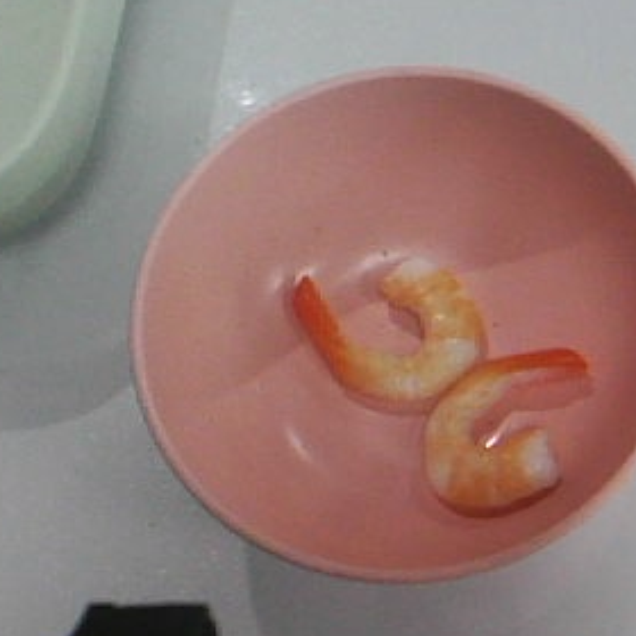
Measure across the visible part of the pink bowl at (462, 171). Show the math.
True size ≈ 13.3 cm
Edge pixels: (218, 515), (598, 134)
Size in the image = √((598 − 218)² + (515 − 134)²) = 538 px
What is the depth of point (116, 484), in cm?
32.1
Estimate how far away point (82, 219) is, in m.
0.35
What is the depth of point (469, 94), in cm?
29.2
